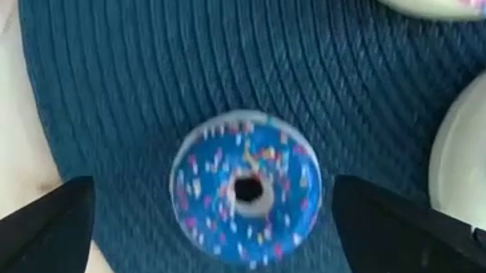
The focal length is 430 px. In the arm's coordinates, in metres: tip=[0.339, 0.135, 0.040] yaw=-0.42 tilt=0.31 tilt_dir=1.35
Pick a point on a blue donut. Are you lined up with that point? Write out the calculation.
Blue donut: pixel (245, 188)
Where the gripper would land: (221, 179)
Offset right in the picture ≈ 0.008 m
Offset up in the picture ≈ -0.004 m
Picture right, in the arm's axes = (cos(yaw), sin(yaw)) = (cos(-0.42), sin(-0.42)) = (0.913, -0.408)
Picture up, in the arm's axes = (-sin(yaw), cos(yaw)) = (0.408, 0.913)
Move = offset right * picture right + offset up * picture up = 0.008 * (0.913, -0.408) + (-0.004) * (0.408, 0.913) = (0.006, -0.007) m
New position = tip + move = (0.339, 0.135) + (0.006, -0.007) = (0.345, 0.128) m
Distance to move = sqrt(0.006^2 + (-0.007)^2) = 0.009 m
Lined up (within 0.02 m)? 0.009 < 0.02, so yes
